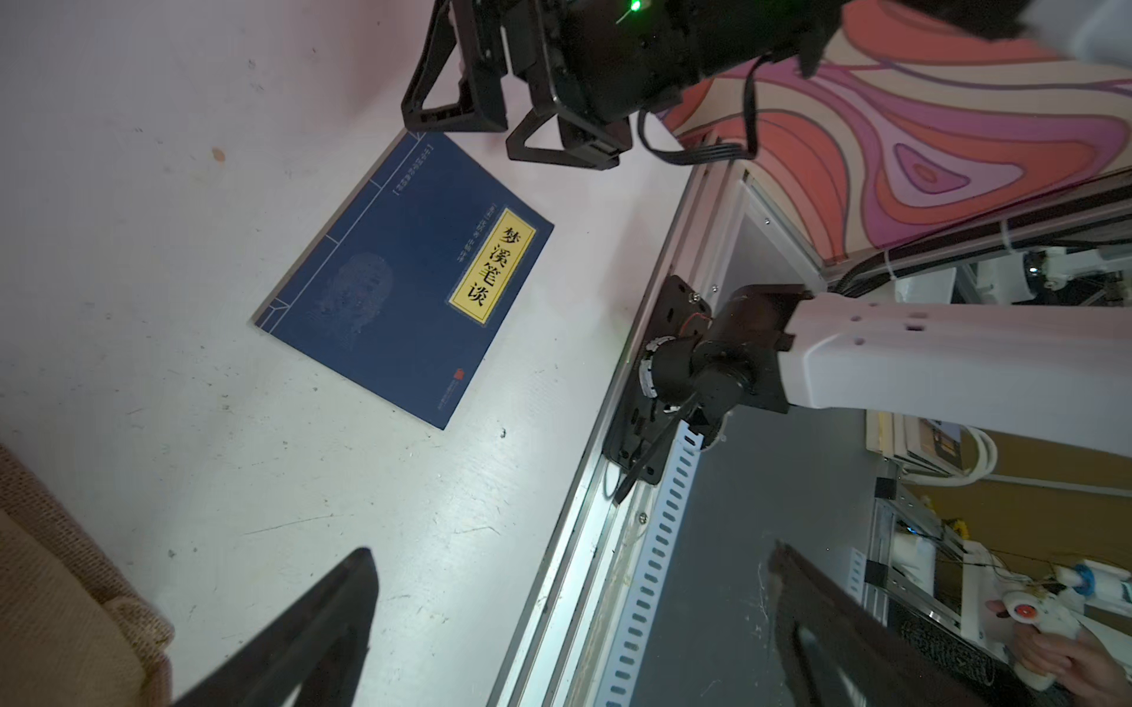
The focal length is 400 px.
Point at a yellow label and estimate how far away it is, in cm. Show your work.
Location: (477, 293)
Opposite edges: (465, 313), (522, 220)
Size in the image = √((522 − 465)² + (313 − 220)²) = 109 px
Physical size ≈ 9.3 cm
Depth = focal length × physical size / size in the image = 400 × 9.3 / 109 = 34.1 cm
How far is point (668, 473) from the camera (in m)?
0.399
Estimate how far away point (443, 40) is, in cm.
20.5
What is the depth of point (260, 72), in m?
0.259
